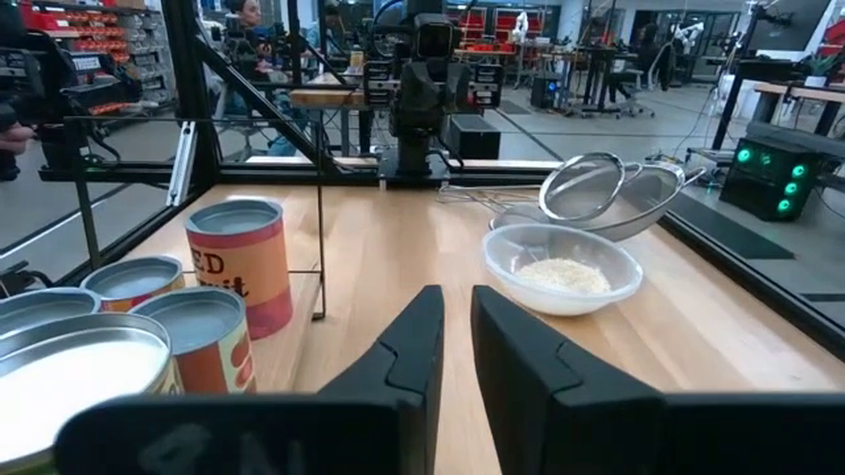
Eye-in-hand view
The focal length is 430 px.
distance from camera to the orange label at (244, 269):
27.9 cm.
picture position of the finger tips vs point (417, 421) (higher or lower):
Higher.
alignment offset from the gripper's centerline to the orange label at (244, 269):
Left 12.6 cm / down 6.3 cm.
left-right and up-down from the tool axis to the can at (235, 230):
Left 13.8 cm / down 4.3 cm.
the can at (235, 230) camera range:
29.2 cm.
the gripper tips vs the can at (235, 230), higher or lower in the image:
Lower.
